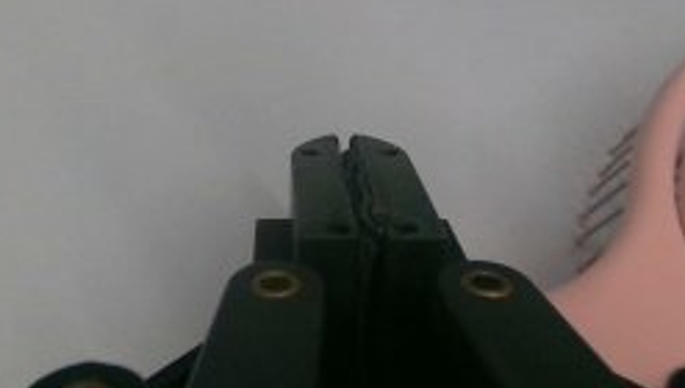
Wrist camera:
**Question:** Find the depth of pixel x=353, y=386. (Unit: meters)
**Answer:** It's about 0.077m away.

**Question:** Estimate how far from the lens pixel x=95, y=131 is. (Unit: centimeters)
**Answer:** Maybe 11.9cm.

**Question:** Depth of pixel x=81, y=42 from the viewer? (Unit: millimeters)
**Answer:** It's 127mm away.

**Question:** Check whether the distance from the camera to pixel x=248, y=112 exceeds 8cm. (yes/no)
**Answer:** Yes.

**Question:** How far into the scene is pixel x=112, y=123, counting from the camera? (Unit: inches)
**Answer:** Roughly 4.7in.

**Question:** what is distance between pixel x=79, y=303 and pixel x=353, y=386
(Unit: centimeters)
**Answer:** It's about 5.5cm.

